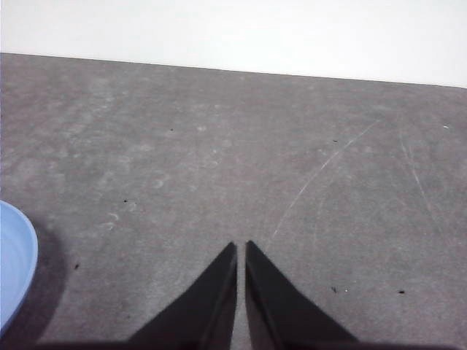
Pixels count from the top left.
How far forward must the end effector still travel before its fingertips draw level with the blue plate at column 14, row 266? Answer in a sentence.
The fingertips would draw level with the blue plate at column 14, row 266 after a forward move of 98mm.
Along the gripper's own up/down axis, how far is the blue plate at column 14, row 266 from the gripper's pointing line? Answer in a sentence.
In the wrist camera image, the vertical offset of the blue plate at column 14, row 266 from the gripper's pointing line is 80mm down.
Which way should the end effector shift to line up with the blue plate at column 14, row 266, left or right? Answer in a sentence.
Measured against the claw, the blue plate at column 14, row 266 lies left.
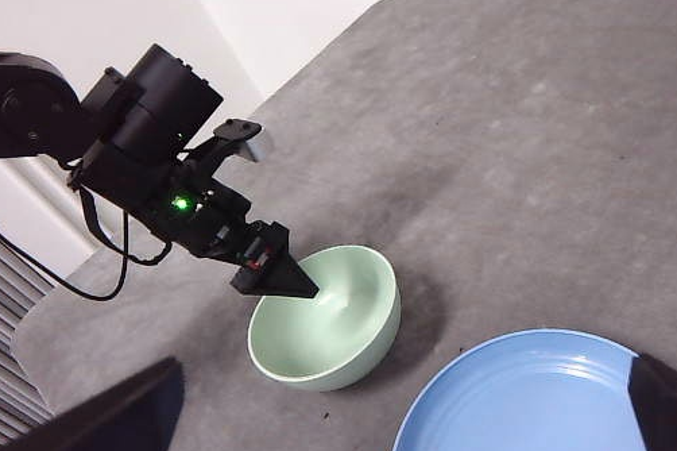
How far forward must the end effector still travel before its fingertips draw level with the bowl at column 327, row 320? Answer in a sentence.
The fingertips would draw level with the bowl at column 327, row 320 after a forward move of 385mm.
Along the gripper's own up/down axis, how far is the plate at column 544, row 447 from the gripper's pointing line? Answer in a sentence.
In the wrist camera image, the vertical offset of the plate at column 544, row 447 from the gripper's pointing line is 210mm down.
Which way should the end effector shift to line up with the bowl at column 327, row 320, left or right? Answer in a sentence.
Measured against the claw, the bowl at column 327, row 320 lies left.
